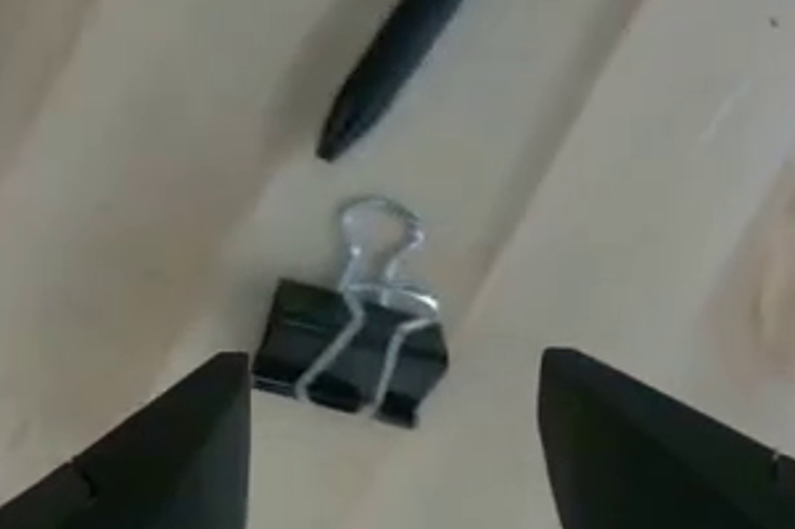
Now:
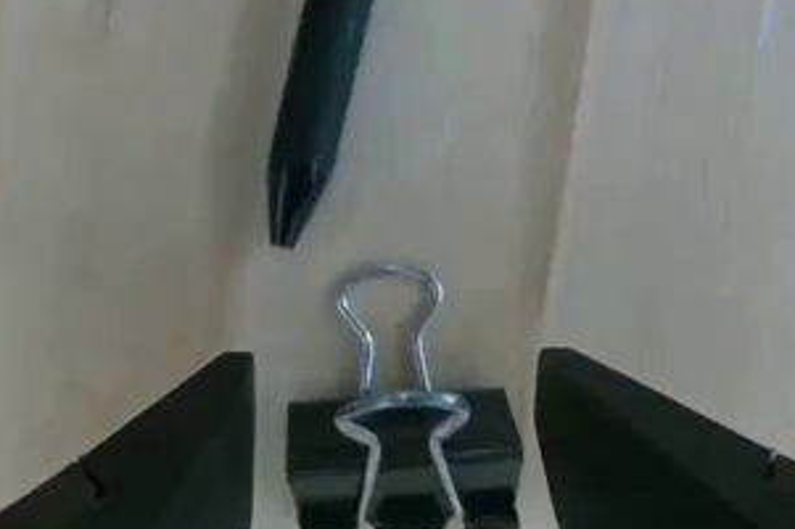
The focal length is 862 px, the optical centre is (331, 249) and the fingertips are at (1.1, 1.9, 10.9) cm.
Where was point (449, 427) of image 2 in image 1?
[415, 324]
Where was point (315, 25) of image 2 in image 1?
[412, 4]
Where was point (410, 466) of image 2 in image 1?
[368, 347]
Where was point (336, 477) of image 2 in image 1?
[307, 339]
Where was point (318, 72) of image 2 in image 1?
[398, 41]
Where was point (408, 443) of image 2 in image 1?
[379, 327]
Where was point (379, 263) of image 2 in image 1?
[383, 197]
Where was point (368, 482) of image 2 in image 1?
[330, 352]
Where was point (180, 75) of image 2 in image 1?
out of view
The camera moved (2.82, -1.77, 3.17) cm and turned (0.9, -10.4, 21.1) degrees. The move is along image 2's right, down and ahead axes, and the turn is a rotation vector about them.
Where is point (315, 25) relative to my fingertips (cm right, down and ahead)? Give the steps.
Same point in image 1: (412, 4)
Lens distortion: small
Corrected for the turn = (412, 4) rotated by (-0.9, 10.4, -21.1) degrees = (475, -29)
Shift in x = 475 − 315 = 160 px
Pixels from centre = 475 − 331 = 144 px
Depth = (focal length × move right − pixels from centre × move ahead) / shift = (862 × 2.82 − 144 × 3.17) / 160 = (2430.84 − 456.48) / 160 = 1974.36 / 160 = 12.3 cm
Right of the camera = (x − centre x) × depth / focal length = (315 − 331) × 12.3 / 862 = -0.2 cm
Down from the camera = (y − centre y) × depth / focal length = (25 − 249) × 12.3 / 862 = -3.2 cm
From the fingertips = (right, down, depth) − fingertips = (-0.2, -3.2, 12.3) − (1.1, 1.9, 10.9) = (-1.3, -5.1, 1.4) cm
Between the fingers? no
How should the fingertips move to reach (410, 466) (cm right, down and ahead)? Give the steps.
Same point in image 1: (368, 347)
Lens distortion: small
Corrected for the turn = (368, 347) rotated by (-0.9, 10.4, -21.1) degrees = (561, 314)
Shift in y = 314 − 466 = -152 px
Pixels from centre = 314 − 249 = 65 px
Depth = (focal length × move down − pixels from centre × move ahead) / shift = (862 × (-1.77) − 65 × 3.17) / (-152) = (-1525.74 − 206.05) / (-152) = -1731.79 / (-152) = 11.4 cm
Right of the camera = (x − centre x) × depth / focal length = (410 − 331) × 11.4 / 862 = 1.0 cm
Down from the camera = (y − centre y) × depth / focal length = (466 − 249) × 11.4 / 862 = 2.9 cm
From the fingertips = (right, down, depth) − fingertips = (1.0, 2.9, 11.4) − (1.1, 1.9, 10.9) = (-0.1, 1.0, 0.5) cm
Between the fingers? maybe
